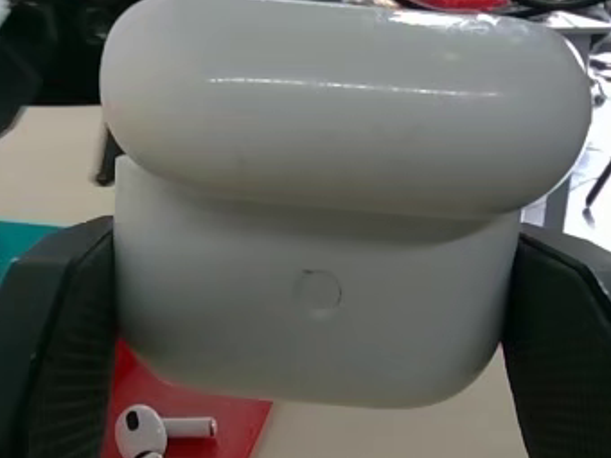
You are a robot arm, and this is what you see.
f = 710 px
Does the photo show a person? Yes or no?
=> No.
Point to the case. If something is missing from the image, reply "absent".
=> (338, 212)
